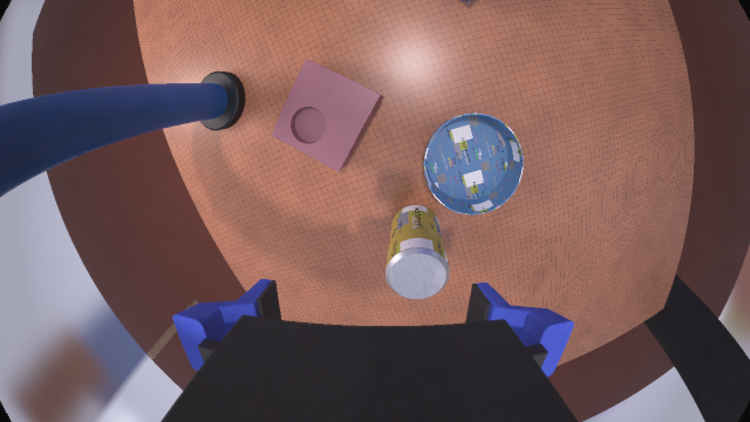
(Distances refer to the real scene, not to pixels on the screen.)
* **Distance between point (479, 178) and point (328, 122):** 20 centimetres
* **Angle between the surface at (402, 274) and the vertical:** 90 deg
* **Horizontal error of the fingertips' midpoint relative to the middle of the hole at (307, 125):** 12 centimetres
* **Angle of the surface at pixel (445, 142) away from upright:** 90 deg
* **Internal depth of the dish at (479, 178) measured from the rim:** 4 centimetres
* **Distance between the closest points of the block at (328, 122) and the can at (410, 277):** 9 centimetres
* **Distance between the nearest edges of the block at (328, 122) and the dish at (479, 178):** 7 centimetres
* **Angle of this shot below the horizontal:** 66 deg
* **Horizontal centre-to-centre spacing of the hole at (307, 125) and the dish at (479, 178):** 20 centimetres
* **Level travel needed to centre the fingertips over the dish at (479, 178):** 10 centimetres
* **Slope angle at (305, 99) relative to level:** 0 deg
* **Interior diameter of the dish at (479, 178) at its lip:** 12 centimetres
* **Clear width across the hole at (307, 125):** 4 centimetres
